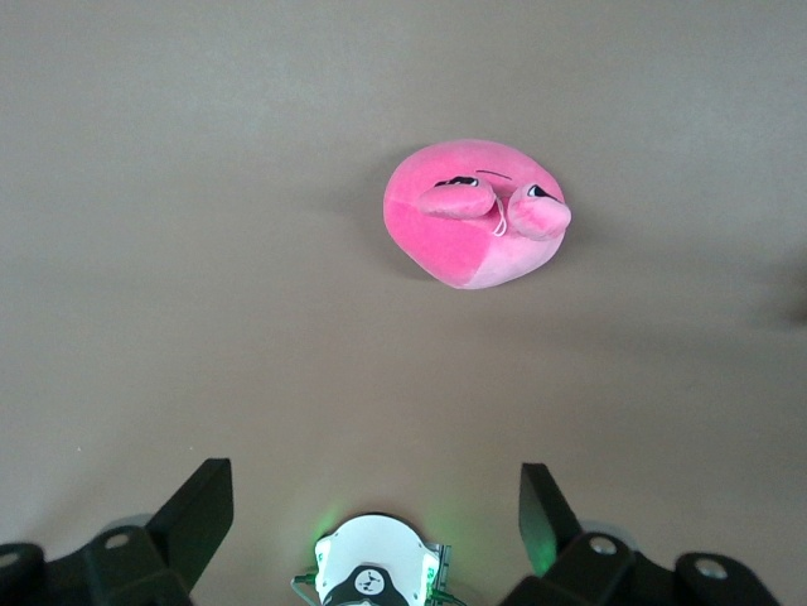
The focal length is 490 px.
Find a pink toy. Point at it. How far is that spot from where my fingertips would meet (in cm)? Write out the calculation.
Where the fingertips would meet: pixel (376, 493), depth ≈ 16.4 cm
Pink toy: pixel (474, 208), depth ≈ 38.8 cm
Ahead = object depth − fingertip depth = 38.8 − 16.4 = 22.4 cm
Right of the fingertips ≈ 6.4 cm
Down from the fingertips ≈ -14.1 cm
Distance = √(ahead² + right² + down²) = √(22.4² + 6.4² + (-14.1)²) = 27.2 cm
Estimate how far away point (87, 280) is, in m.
0.632
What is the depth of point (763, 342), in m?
0.571
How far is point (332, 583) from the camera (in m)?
0.684
